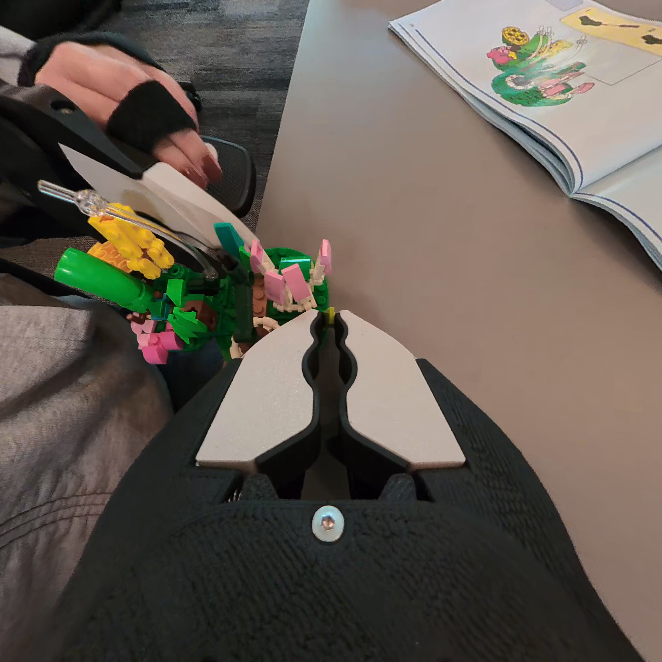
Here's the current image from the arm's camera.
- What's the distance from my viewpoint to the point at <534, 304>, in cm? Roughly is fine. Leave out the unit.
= 15
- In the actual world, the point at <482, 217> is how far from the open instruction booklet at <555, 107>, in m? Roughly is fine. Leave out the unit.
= 0.08
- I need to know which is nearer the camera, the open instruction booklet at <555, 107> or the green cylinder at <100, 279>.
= green cylinder
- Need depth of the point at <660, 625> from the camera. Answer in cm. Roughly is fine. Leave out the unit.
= 11
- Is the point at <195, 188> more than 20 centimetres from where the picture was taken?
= no
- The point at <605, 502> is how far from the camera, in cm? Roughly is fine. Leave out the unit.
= 12
